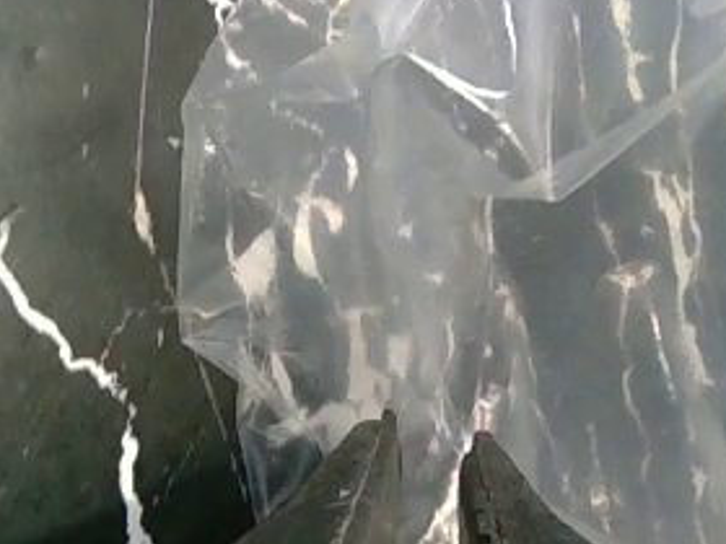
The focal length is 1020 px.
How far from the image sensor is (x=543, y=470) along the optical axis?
184mm

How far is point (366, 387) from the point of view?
15.3 centimetres

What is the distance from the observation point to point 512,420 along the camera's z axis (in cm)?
17.7

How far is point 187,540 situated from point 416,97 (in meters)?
0.08

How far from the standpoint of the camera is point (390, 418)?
152 mm

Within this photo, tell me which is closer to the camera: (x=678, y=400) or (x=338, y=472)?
(x=338, y=472)

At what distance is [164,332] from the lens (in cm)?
12.5

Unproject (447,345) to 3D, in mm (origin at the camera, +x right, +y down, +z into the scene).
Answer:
(14, 12, 166)

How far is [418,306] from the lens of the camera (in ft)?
0.53

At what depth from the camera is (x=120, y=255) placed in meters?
0.12

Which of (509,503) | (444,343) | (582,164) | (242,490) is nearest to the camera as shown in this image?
(509,503)

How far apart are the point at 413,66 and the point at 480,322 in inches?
1.73

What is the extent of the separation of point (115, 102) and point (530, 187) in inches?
3.44

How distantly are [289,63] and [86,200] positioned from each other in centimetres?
3.9

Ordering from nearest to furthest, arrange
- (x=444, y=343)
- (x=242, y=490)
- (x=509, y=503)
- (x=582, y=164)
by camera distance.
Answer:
(x=509, y=503) → (x=242, y=490) → (x=444, y=343) → (x=582, y=164)

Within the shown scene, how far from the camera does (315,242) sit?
147mm

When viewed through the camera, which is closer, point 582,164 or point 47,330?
point 47,330

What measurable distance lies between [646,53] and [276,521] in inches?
5.77

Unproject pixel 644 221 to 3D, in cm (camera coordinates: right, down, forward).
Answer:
(5.9, -1.0, 20.9)

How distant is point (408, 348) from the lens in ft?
0.53

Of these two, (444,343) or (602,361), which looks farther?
(602,361)

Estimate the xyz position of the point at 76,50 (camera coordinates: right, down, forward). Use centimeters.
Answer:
(-3.2, -2.5, 11.7)

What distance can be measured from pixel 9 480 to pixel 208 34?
6.0cm
